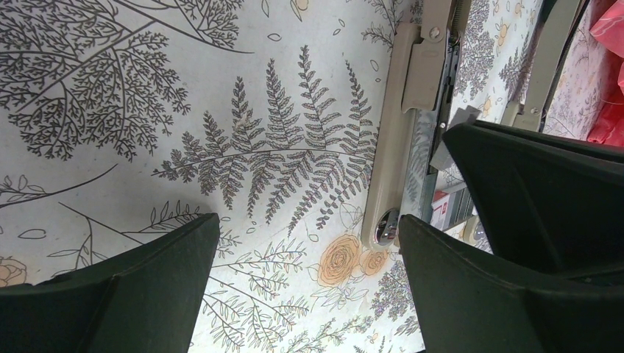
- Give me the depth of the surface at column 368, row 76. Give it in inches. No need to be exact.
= 7
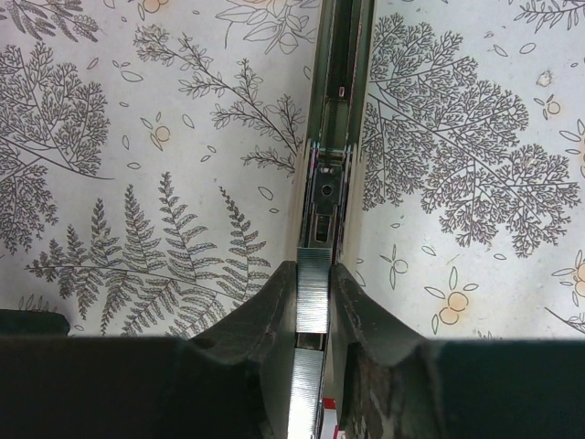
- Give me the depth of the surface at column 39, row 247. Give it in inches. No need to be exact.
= 8
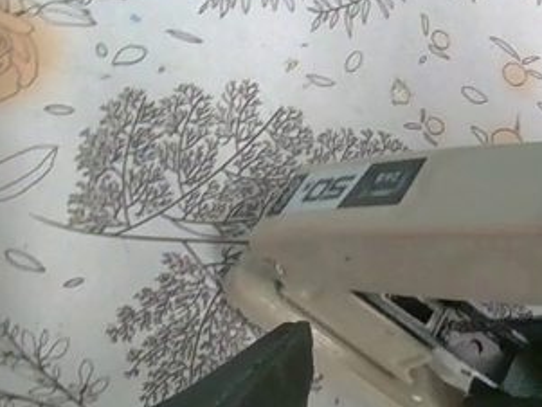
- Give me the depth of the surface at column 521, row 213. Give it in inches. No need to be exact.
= 5
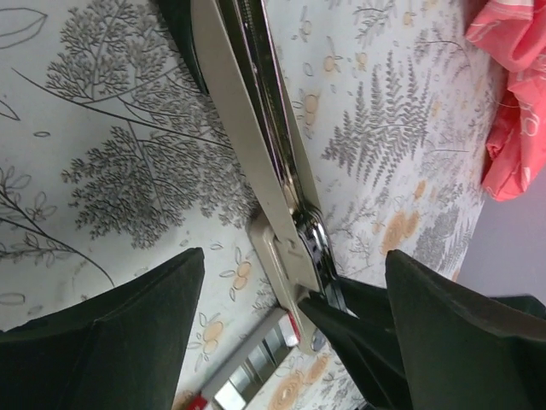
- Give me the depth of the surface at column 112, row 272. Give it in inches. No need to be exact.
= 6
